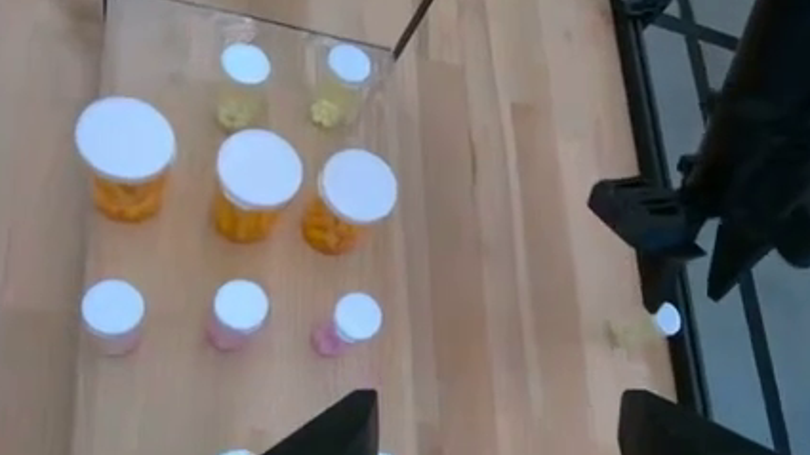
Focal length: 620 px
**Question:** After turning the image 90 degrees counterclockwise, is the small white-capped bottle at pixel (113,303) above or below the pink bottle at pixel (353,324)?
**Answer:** below

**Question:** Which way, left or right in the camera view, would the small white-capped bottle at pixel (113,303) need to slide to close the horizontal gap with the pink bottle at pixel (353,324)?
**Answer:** right

